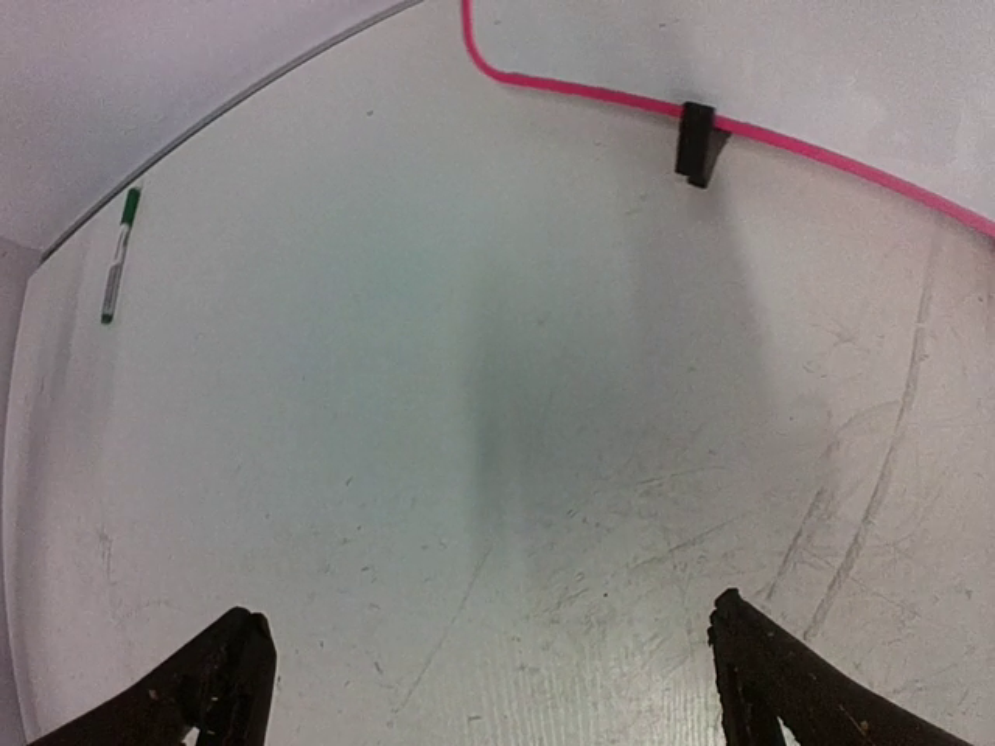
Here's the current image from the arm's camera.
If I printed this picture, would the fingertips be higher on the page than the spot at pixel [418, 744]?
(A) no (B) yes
(B) yes
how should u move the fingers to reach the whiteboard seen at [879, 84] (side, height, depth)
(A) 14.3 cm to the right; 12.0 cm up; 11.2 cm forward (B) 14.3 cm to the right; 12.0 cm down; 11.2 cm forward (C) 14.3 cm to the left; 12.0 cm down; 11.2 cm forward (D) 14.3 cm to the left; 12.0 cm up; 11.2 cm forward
(A) 14.3 cm to the right; 12.0 cm up; 11.2 cm forward
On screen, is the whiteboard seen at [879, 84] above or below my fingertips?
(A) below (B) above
(B) above
